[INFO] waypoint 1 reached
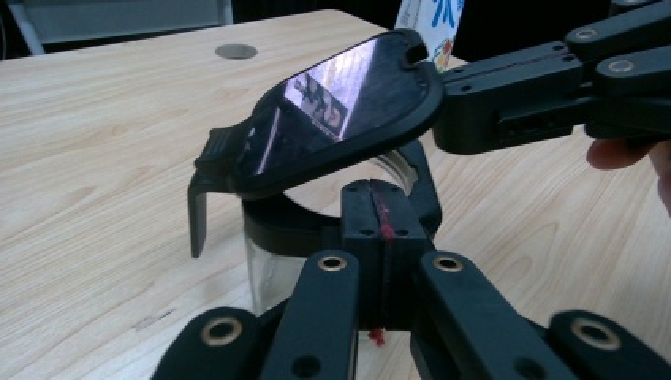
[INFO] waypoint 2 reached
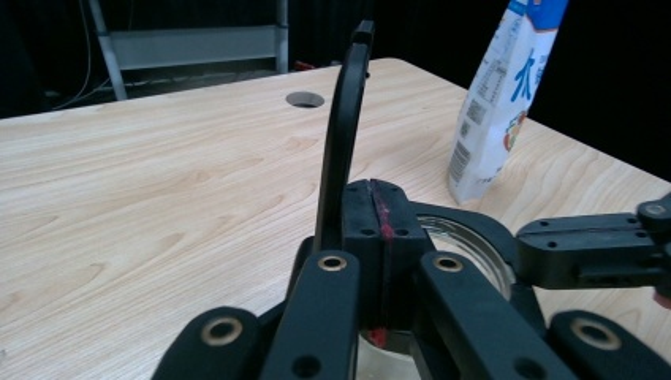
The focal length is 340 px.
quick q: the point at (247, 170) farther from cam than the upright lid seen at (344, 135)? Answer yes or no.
yes

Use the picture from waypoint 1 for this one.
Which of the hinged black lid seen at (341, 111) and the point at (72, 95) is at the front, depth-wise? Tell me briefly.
I'd say the hinged black lid seen at (341, 111).

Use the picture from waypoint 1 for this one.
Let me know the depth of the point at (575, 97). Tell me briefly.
94 mm.

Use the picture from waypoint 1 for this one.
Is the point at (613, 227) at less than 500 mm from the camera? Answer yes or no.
yes

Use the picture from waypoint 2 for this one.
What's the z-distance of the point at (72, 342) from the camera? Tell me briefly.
It's roughly 181 mm from the lens.

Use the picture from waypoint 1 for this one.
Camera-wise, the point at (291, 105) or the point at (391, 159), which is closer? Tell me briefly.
It looks like the point at (291, 105) is nearer.

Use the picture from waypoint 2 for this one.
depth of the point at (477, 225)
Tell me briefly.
Approximately 164 mm.

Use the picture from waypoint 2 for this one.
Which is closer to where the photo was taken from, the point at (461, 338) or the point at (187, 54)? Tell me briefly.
The point at (461, 338) sits closer.

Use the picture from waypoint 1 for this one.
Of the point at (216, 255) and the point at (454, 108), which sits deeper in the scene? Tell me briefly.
Probably the point at (216, 255).

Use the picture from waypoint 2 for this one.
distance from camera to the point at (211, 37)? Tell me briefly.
1488 mm from the camera.

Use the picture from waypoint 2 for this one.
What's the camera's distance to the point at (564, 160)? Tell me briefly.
389 mm from the camera.

